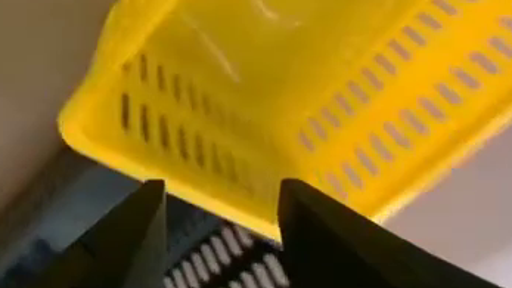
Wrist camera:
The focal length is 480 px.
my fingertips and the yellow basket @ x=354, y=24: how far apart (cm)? 10.5 cm
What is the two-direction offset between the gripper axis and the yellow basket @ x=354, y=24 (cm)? right by 5.1 cm, up by 2.9 cm
